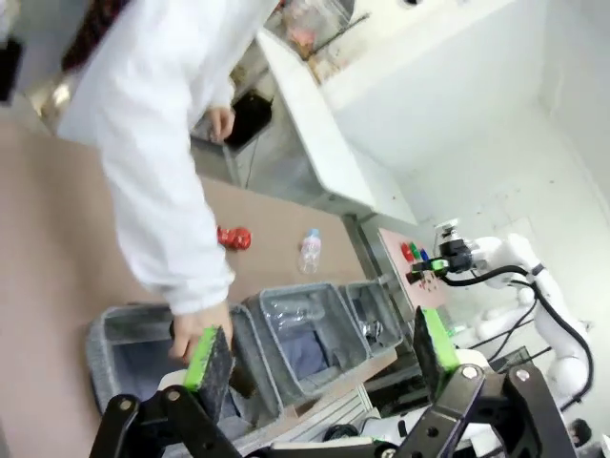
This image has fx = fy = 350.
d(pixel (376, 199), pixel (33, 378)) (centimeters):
210
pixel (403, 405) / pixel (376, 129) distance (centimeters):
208
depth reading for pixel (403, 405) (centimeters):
227
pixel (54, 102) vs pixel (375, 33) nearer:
pixel (54, 102)
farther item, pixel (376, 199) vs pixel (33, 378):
pixel (376, 199)
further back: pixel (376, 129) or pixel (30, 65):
pixel (376, 129)
